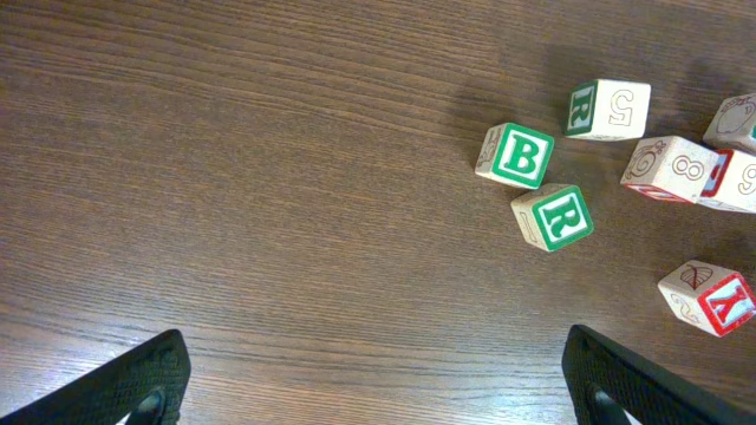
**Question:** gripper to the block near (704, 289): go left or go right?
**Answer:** For the block near (704, 289), it's right.

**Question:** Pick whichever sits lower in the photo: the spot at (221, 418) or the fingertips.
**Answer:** The spot at (221, 418) is lower in the photo.

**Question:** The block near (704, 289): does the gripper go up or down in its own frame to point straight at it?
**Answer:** The gripper should go down.

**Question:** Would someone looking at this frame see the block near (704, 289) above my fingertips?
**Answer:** Yes.

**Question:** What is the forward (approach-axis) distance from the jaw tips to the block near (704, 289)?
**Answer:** The block near (704, 289): 4.5 in.

